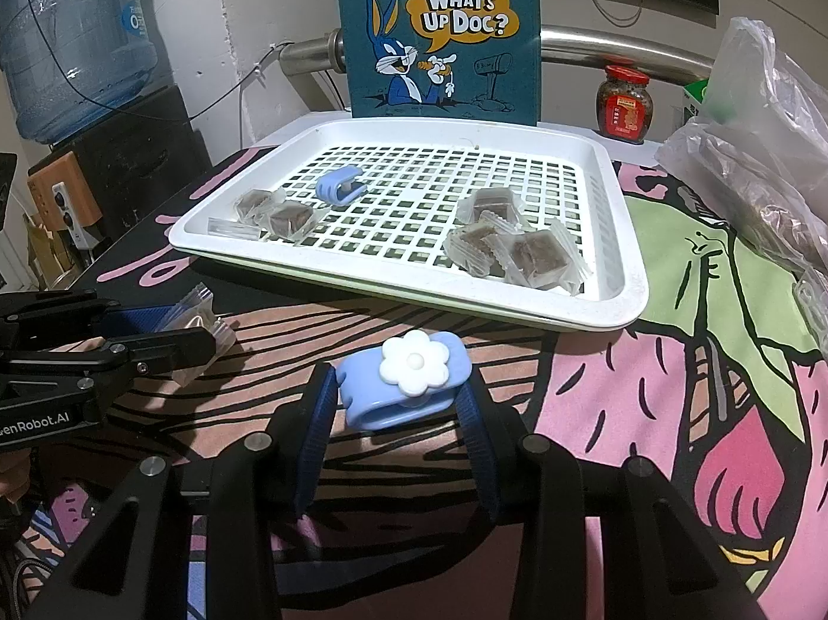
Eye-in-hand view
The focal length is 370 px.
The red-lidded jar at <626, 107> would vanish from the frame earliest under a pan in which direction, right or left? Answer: left
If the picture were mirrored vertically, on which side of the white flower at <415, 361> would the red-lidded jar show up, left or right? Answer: right
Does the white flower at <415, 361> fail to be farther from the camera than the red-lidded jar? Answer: yes
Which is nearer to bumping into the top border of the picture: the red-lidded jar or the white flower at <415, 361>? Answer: the red-lidded jar
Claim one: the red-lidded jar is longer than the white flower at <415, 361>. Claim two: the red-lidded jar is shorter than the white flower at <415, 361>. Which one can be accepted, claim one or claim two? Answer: claim one
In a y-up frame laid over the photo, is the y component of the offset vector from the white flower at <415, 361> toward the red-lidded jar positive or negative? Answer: positive
